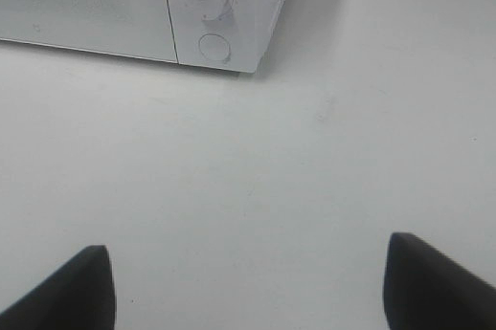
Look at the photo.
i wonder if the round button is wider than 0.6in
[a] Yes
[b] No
a
